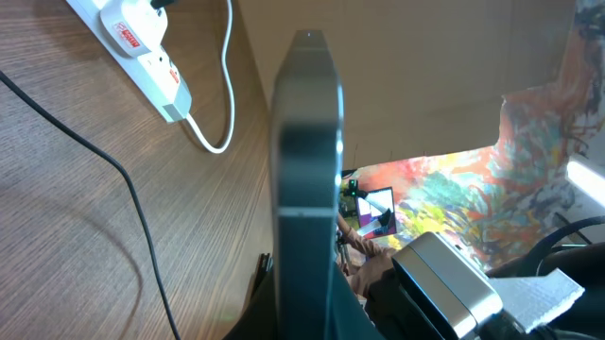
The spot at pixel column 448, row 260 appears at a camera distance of 13.3cm.
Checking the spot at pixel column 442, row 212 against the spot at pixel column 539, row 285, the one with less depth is the spot at pixel column 539, row 285.
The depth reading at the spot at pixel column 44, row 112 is 23.4cm.
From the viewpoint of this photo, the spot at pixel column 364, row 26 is 76.5cm away.
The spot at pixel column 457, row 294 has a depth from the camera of 12.3cm.
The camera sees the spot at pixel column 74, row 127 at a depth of 25.9cm.
